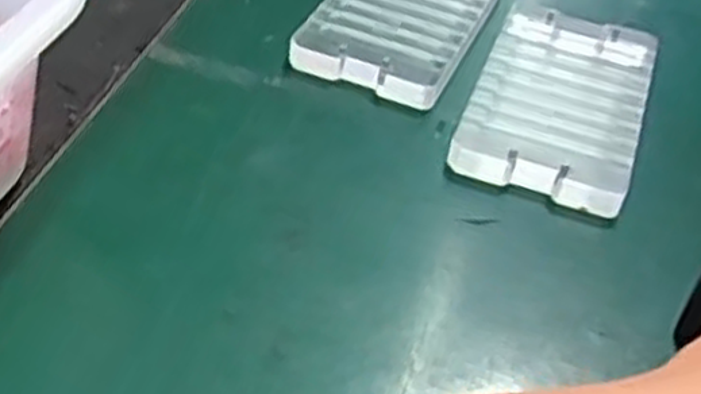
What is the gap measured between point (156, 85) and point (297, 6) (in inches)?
3.62

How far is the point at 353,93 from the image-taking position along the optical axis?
0.413 metres

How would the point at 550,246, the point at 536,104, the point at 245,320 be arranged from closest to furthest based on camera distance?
the point at 245,320 → the point at 550,246 → the point at 536,104

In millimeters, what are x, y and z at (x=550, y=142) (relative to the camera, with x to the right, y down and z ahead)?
(78, -21, 385)

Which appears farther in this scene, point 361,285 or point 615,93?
point 615,93

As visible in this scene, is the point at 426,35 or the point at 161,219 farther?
the point at 426,35

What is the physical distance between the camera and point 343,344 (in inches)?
12.36

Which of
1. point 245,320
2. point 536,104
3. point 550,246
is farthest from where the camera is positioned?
point 536,104

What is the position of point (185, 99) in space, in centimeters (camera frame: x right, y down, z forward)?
(-6.8, -4.1, 39.6)

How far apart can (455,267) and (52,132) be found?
0.165 m

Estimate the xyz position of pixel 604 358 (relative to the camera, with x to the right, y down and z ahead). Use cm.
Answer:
(8.1, 5.2, 31.8)

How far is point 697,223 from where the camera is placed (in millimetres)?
366

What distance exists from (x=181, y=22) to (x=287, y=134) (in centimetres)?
8.5

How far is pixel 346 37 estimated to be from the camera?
42.3 centimetres

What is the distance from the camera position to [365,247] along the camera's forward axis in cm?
34.8

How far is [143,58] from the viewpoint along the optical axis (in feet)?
1.340

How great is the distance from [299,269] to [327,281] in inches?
0.43

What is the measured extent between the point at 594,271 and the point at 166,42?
207mm

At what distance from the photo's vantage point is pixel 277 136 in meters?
0.390

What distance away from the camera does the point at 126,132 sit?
1.225 feet

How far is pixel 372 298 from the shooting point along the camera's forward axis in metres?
0.330

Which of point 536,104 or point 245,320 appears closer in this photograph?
point 245,320

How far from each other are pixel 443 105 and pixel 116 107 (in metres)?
0.136
